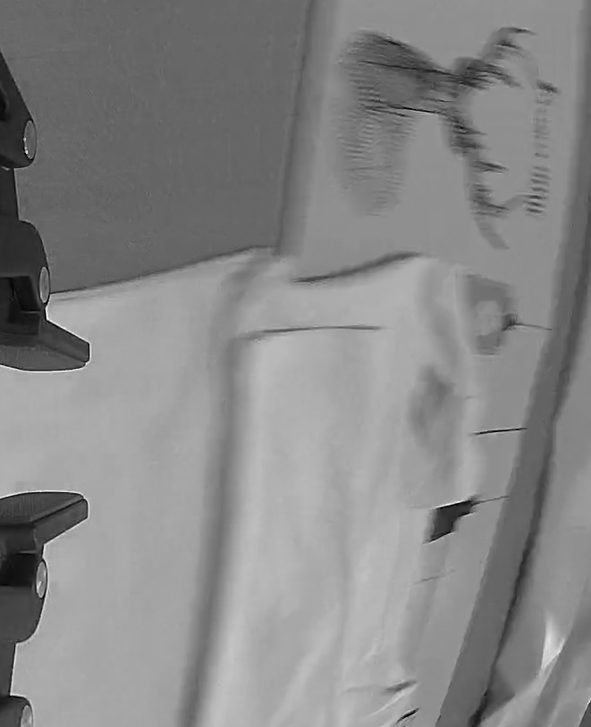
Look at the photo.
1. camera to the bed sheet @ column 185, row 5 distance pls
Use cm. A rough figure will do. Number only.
31
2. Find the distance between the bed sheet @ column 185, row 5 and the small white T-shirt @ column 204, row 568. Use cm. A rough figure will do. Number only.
32
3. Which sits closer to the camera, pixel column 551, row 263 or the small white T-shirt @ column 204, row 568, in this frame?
small white T-shirt @ column 204, row 568
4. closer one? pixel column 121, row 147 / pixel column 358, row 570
pixel column 121, row 147
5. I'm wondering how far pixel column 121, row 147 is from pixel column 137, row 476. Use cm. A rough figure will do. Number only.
17
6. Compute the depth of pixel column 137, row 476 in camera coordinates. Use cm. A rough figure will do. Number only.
35
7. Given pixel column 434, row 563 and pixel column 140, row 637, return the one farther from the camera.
pixel column 434, row 563
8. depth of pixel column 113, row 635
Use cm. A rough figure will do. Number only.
36
